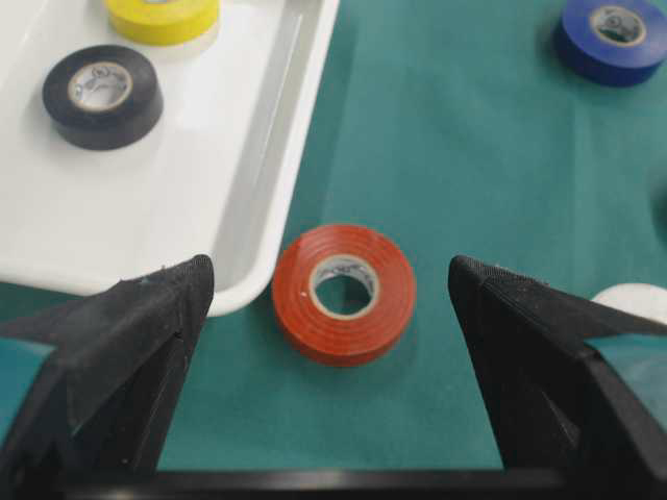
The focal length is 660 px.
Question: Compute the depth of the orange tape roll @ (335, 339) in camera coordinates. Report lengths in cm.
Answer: about 32.8 cm

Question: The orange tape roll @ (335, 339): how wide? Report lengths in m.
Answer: about 0.073 m

